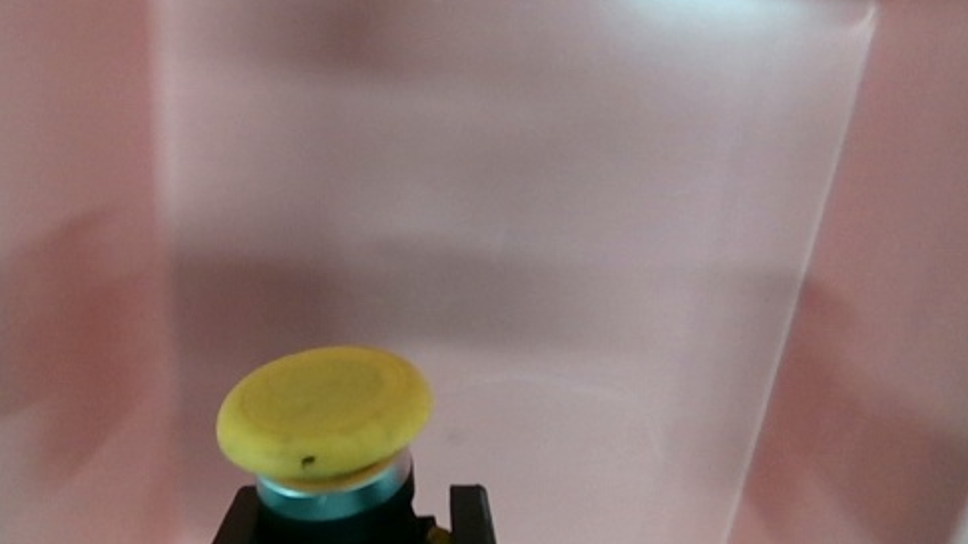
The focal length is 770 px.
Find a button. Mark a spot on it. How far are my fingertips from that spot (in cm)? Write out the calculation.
Where the fingertips would meet: pixel (362, 525), depth ≈ 16.4 cm
Button: pixel (327, 437), depth ≈ 13.2 cm
Ahead = object depth − fingertip depth = 13.2 − 16.4 = -3.2 cm
Right of the fingertips ≈ -0.4 cm
Down from the fingertips ≈ -2.7 cm
Straight-line distance = √(ahead² + right² + down²) = √((-3.2)² + (-0.4)² + (-2.7)²) = 4.2 cm
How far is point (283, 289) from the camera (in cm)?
28.1
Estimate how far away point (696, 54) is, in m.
0.230
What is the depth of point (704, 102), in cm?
23.4
